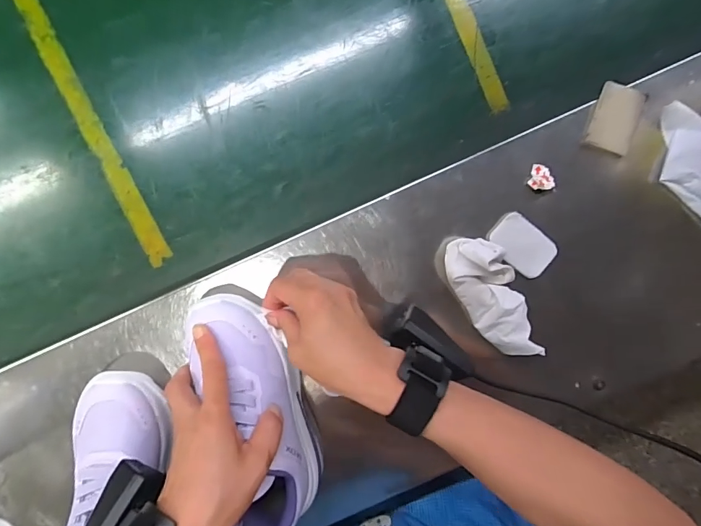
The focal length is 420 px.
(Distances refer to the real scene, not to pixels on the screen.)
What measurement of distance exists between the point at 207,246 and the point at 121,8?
224mm

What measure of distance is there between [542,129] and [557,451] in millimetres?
262

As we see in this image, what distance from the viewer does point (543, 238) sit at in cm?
37.9

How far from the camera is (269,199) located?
39.4 cm

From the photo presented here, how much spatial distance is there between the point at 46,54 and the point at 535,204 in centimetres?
45.6

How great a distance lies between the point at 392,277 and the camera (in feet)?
1.249

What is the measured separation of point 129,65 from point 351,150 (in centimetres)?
21.3

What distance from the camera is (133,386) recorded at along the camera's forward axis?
1.127 ft

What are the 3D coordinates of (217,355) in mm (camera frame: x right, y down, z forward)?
(-103, 72, 326)

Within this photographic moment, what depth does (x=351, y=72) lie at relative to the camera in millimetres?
389

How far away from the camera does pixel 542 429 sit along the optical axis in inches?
10.88

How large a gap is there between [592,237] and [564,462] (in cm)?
22.1

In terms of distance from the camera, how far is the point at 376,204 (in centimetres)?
37.2

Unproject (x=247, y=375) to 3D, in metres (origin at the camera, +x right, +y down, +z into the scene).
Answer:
(-0.082, 0.089, 0.333)

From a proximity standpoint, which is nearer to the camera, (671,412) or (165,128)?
(165,128)

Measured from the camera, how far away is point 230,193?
0.391m

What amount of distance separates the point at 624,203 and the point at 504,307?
152 mm

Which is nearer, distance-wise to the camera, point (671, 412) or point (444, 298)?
point (444, 298)

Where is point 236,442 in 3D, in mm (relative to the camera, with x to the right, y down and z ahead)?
(-78, 124, 289)

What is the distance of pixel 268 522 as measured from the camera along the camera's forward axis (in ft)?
1.081
